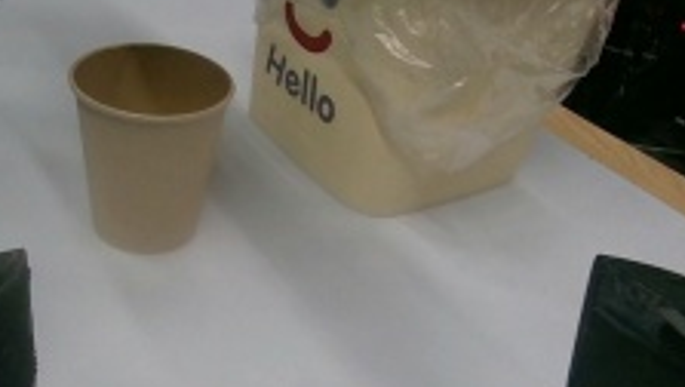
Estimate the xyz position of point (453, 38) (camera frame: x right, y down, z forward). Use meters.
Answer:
(0.049, -0.071, 0.329)

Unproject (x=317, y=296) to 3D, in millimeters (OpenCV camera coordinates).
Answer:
(-12, 50, 321)

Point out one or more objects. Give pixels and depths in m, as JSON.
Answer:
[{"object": "empty tan paper cup", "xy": [152, 145], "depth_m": 0.278}]

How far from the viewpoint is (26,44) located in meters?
0.477

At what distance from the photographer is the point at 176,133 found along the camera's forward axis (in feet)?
0.913

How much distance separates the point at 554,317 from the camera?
34.6cm

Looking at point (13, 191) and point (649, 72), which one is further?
point (649, 72)

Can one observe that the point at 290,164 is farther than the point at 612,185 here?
No

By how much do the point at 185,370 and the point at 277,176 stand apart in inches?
6.33

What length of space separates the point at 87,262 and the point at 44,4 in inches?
13.02

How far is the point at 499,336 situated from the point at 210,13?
1.296 feet

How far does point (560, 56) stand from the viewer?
375mm

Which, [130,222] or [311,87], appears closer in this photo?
[130,222]

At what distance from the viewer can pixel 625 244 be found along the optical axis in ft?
1.371

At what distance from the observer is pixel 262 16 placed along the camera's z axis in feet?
1.339

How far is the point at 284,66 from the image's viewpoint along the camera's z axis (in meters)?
0.403

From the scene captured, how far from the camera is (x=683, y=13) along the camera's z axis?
1979 millimetres

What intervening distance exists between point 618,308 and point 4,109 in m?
0.403
